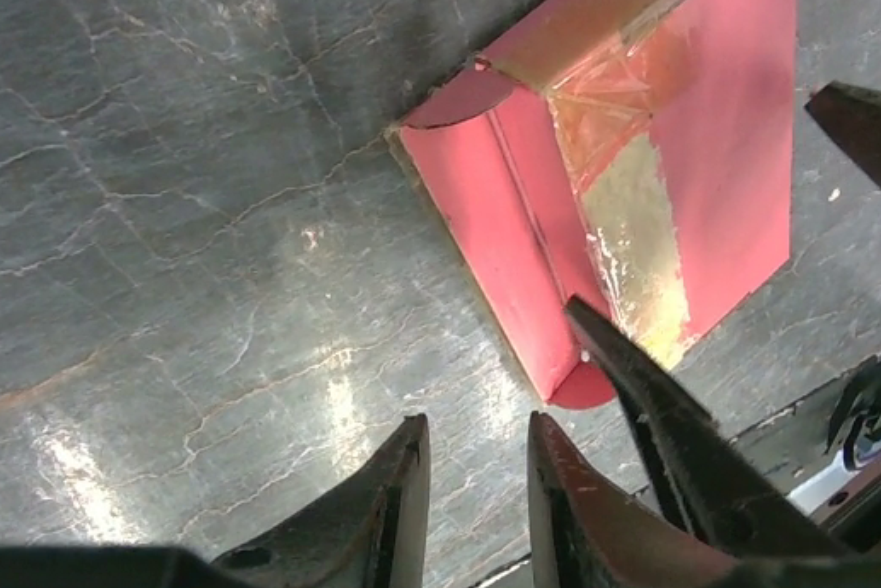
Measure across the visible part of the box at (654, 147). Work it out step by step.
True size ≈ 10.7 cm
Opposite edges: (480, 286), (794, 37)
Apparent size = √((794 - 480)² + (286 - 37)²) = 401 px
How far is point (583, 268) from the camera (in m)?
0.183
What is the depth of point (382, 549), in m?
0.080
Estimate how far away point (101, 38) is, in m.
0.114
